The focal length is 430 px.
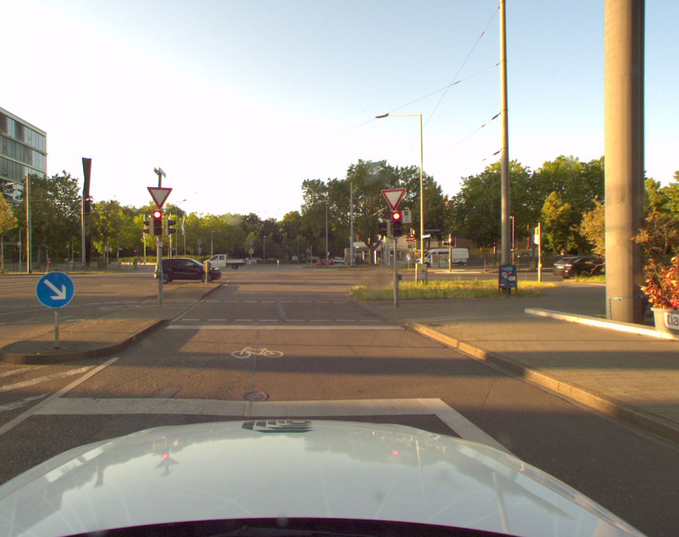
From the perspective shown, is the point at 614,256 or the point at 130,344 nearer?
the point at 130,344

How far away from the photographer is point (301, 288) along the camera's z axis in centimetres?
2213

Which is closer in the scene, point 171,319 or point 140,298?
point 171,319

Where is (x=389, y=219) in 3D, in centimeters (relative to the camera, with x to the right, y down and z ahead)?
(712, -737, 6693)

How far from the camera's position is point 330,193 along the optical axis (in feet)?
212

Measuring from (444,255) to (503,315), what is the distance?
3964cm

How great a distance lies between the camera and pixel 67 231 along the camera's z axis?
6351 centimetres

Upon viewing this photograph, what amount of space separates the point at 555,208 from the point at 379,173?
30.5 m

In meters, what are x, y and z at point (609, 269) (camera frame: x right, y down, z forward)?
(5.85, 0.00, 10.59)

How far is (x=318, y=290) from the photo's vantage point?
21490 mm

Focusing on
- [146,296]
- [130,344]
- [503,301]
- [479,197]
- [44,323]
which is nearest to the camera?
[130,344]

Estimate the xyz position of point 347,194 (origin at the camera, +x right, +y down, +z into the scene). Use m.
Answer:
(0.80, -11.68, 68.76)

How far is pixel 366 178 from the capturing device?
63.1 metres

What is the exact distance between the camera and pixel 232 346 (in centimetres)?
759

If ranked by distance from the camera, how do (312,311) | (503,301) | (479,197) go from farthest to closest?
(479,197) → (503,301) → (312,311)

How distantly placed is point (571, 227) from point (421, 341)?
5505mm

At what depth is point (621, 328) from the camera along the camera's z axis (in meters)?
9.48

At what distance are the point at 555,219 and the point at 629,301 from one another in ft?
154

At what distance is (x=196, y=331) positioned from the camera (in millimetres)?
9114

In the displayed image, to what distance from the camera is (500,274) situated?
59.4ft

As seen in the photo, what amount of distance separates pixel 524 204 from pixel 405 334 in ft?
208

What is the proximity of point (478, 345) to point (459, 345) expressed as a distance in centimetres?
48

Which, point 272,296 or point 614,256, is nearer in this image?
point 614,256
